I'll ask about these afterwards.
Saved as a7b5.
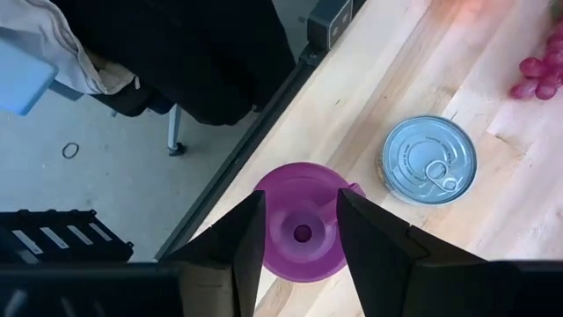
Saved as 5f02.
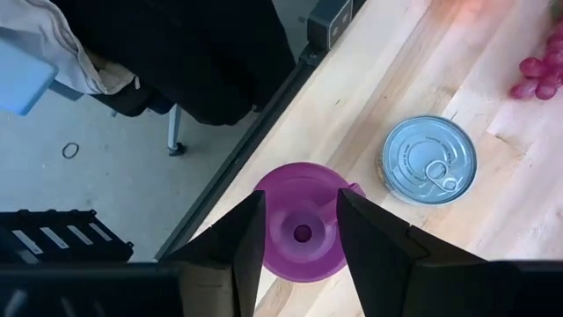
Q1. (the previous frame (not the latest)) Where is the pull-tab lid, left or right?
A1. right

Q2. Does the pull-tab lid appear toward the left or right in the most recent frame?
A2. right

